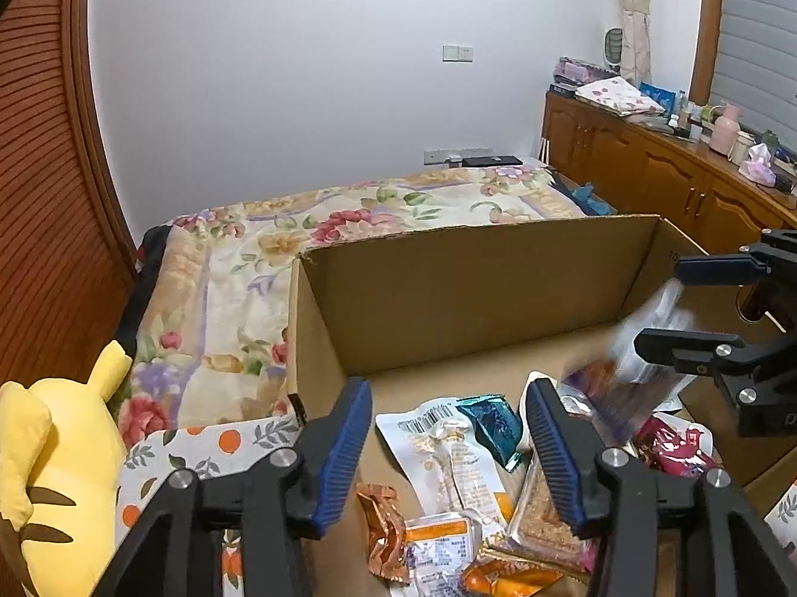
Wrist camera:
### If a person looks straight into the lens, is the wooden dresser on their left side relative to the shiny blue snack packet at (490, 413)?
yes

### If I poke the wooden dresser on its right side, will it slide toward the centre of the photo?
yes

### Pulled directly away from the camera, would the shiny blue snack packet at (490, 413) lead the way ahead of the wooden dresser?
no

